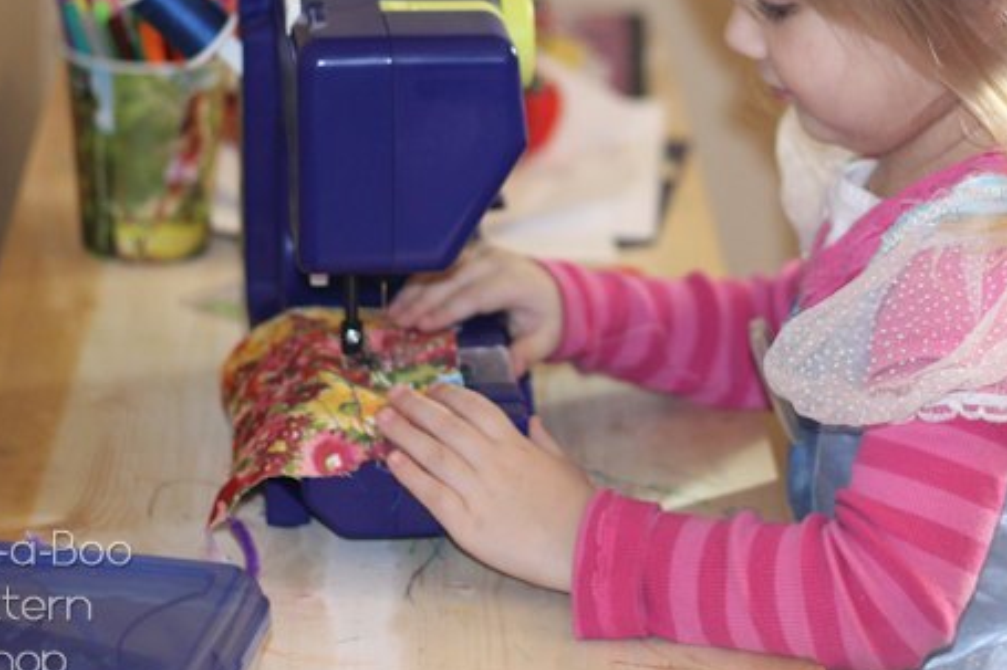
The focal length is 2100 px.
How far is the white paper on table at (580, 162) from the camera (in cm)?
170.7
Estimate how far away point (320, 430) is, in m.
1.14
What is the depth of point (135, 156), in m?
1.51
